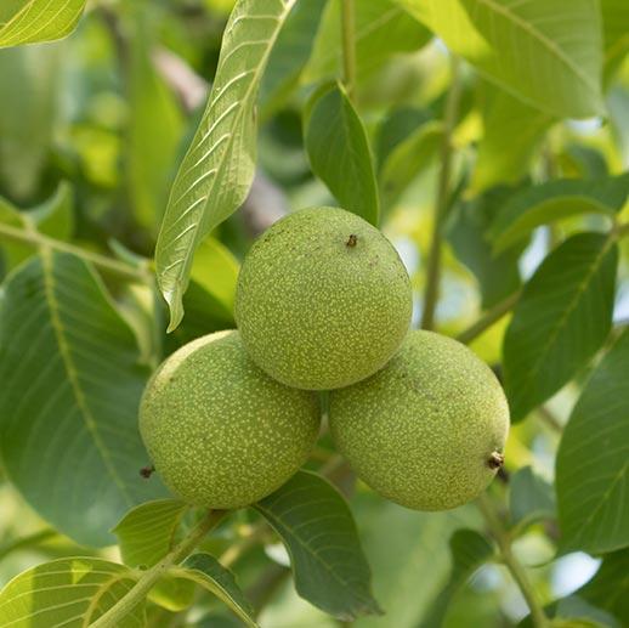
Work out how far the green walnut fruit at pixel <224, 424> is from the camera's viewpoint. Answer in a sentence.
From the viewpoint of this photo, the green walnut fruit at pixel <224, 424> is 45.2 centimeters away.
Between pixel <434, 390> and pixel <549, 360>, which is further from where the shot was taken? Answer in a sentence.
In terms of distance to the camera, between pixel <549, 360> and pixel <434, 390> the larger belongs to pixel <549, 360>.
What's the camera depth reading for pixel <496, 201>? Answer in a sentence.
Seen from the camera, pixel <496, 201> lies at a depth of 65.2 centimeters.
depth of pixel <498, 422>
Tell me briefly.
From the lens, pixel <498, 422> is about 45.9 centimeters away.
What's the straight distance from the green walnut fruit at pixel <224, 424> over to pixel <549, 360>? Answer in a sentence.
distance from the green walnut fruit at pixel <224, 424> to pixel <549, 360> is roughly 12.4 centimeters
